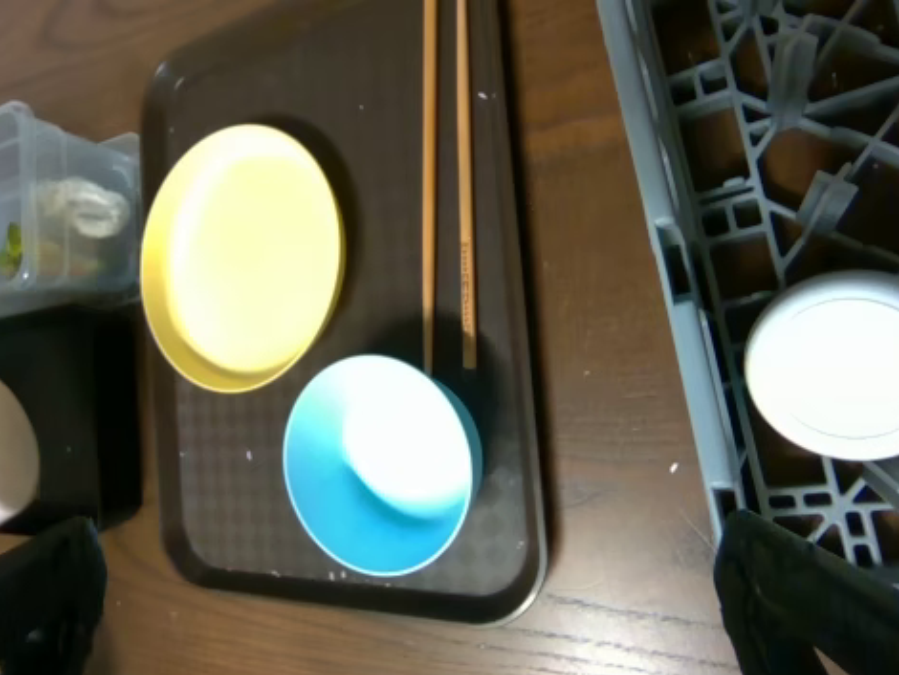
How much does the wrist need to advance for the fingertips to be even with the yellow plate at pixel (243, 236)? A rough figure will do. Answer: Estimated 36 cm.
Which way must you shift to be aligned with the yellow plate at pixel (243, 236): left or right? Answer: I'm going with left.
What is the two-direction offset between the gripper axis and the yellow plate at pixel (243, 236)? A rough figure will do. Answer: The gripper should go 11 cm left and 5 cm down.
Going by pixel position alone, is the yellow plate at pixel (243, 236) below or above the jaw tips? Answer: In the picture, the yellow plate at pixel (243, 236) is above the jaw tips.
